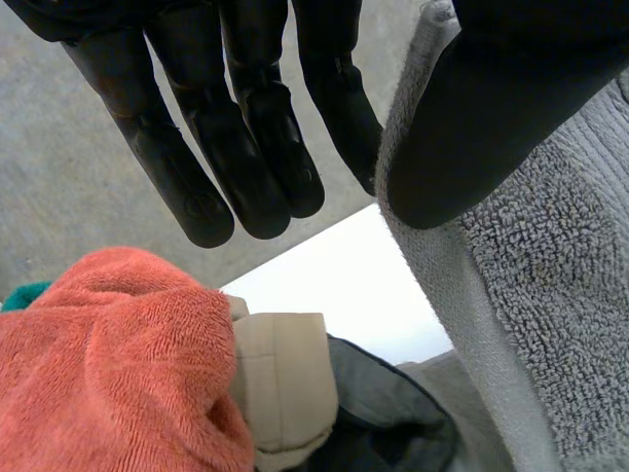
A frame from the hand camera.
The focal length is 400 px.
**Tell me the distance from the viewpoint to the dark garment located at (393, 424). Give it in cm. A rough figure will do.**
Around 27 centimeters.

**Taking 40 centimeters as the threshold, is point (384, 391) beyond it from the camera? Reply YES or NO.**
NO

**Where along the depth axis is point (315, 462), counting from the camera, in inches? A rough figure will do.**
Point (315, 462) sits about 10 inches away.

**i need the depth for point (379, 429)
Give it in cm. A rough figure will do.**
About 27 centimeters.

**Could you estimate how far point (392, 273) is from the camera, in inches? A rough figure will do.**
Around 19 inches.

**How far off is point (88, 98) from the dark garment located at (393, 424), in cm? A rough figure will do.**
They're about 52 centimeters apart.

